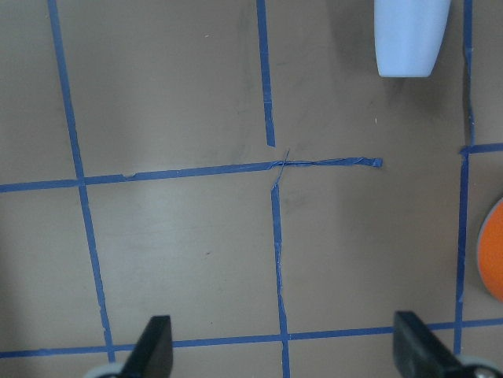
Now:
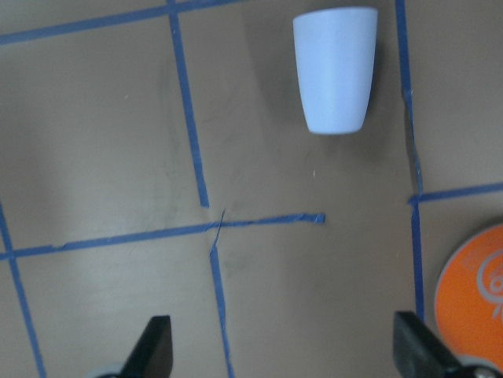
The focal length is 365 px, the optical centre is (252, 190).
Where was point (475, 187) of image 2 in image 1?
out of view
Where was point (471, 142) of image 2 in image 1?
out of view
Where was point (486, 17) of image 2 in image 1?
out of view
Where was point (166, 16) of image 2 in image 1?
out of view
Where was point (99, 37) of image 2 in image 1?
out of view
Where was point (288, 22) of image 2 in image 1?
out of view
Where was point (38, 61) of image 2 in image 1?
out of view
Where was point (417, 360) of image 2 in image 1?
on the gripper
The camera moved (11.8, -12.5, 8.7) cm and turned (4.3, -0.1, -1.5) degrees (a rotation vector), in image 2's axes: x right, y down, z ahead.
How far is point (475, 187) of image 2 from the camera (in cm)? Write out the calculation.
Same point in image 1: out of view, so can't triangulate
Depth by eye ≈ 34.9 cm
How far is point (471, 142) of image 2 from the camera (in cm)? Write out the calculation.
Same point in image 1: out of view, so can't triangulate
Depth by eye ≈ 34.4 cm
